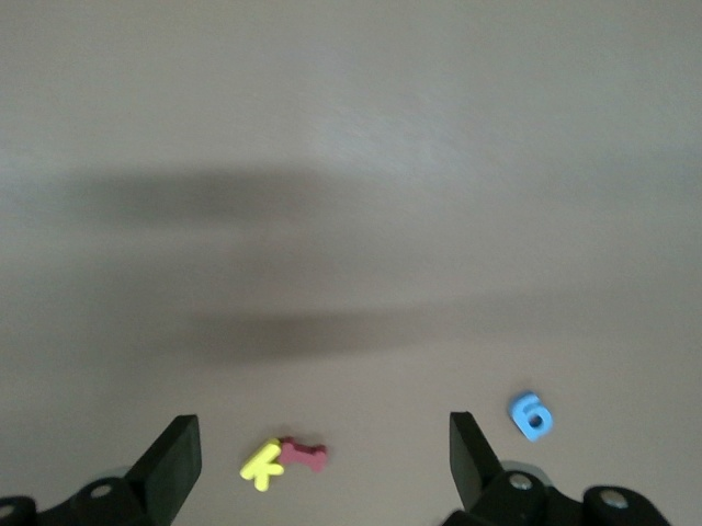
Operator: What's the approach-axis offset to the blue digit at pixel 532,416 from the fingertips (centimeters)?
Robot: About 12.9 centimeters along the axis.
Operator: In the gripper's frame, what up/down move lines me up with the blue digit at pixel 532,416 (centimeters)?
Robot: The gripper should go 6.4 centimeters down.
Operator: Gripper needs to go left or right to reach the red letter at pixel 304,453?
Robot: It's left for the red letter at pixel 304,453.
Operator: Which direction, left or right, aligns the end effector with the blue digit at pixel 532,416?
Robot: Right, that's it.
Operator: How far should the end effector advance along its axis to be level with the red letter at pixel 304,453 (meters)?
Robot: The red letter at pixel 304,453 is 0.114 meters ahead.
